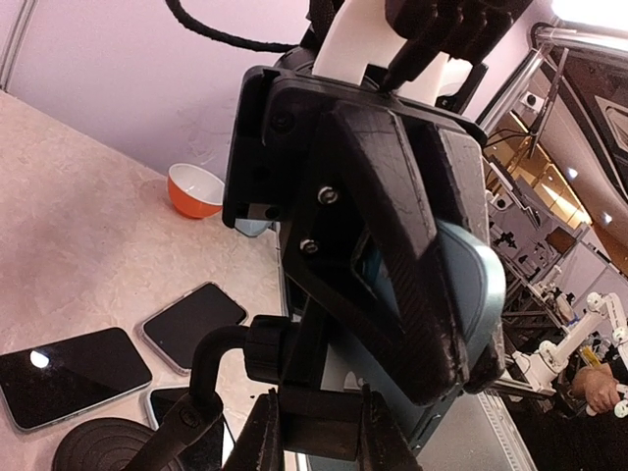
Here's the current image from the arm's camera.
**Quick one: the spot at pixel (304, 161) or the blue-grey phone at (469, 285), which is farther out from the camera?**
Probably the spot at pixel (304, 161).

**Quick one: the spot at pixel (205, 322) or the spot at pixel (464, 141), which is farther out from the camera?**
Probably the spot at pixel (205, 322).

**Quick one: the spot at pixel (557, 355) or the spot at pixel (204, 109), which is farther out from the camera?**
Probably the spot at pixel (557, 355).

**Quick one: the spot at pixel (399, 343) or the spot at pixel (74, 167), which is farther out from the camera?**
Probably the spot at pixel (74, 167).

